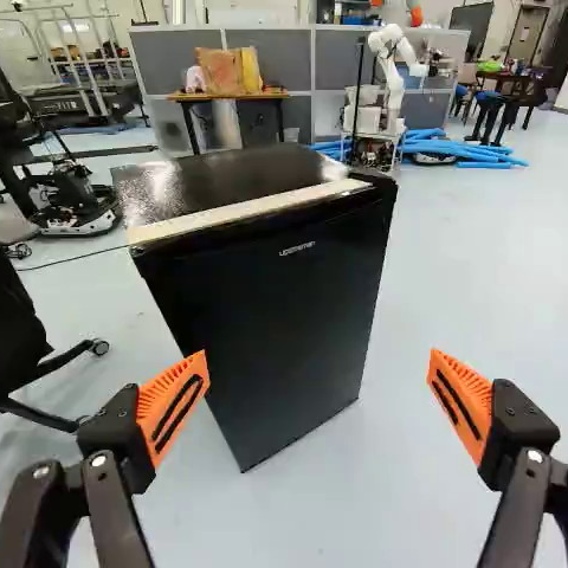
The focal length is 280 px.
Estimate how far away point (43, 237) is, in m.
1.985
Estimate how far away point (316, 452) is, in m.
0.924
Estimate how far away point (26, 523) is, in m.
0.081
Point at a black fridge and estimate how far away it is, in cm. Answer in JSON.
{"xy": [257, 243], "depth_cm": 42.4}
